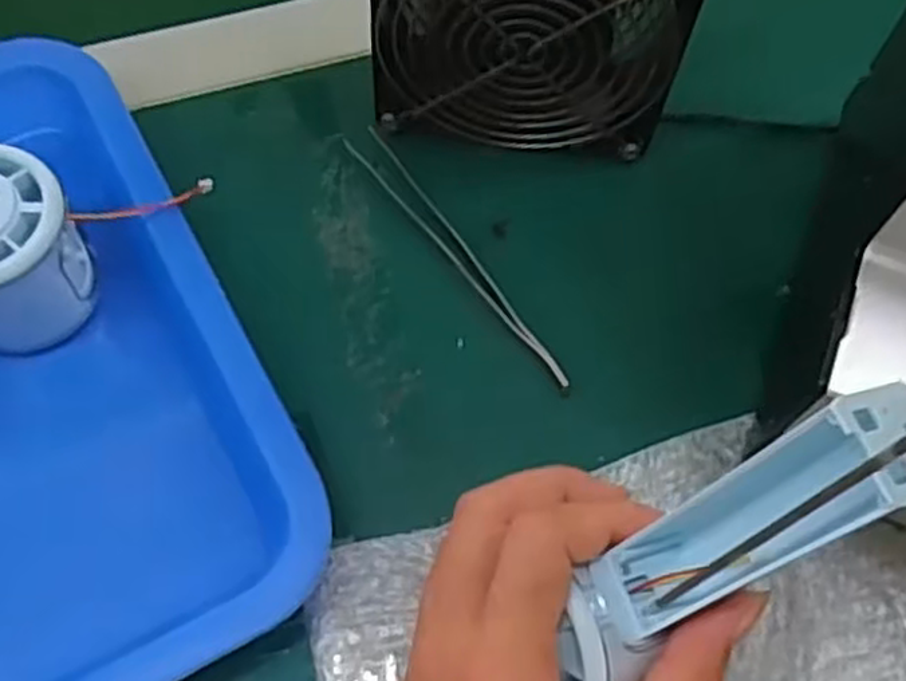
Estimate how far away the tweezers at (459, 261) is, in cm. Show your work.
Opposite edges: (368, 132), (570, 385)
True size parallel to the image plane ≈ 13.3 cm
Apparent size = sqrt((570 - 368)^2 + (385 - 132)^2) = 324 px
Focal length ≈ 940 px
Distance from the camera = focal length * true size / apparent size = 940 * 13.3 / 324 = 38.6 cm
